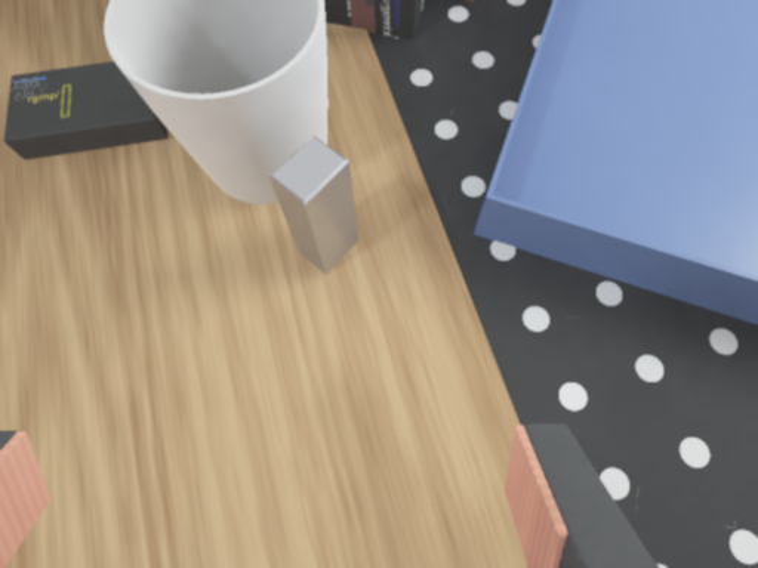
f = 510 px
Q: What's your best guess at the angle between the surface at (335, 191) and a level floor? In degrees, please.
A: about 90°
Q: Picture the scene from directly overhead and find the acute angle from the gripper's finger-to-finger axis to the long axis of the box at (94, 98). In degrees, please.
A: about 9°
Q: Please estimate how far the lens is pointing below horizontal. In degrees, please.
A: about 69°
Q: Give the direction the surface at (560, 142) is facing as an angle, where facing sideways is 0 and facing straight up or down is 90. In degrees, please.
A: about 90°
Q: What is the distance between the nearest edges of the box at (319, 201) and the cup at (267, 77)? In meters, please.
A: about 0.013 meters
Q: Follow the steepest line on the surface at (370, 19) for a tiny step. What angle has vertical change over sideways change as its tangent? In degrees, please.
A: about 90°
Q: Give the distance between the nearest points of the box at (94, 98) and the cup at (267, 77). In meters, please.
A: about 0.017 meters
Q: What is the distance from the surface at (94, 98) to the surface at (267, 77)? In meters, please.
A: about 0.117 meters
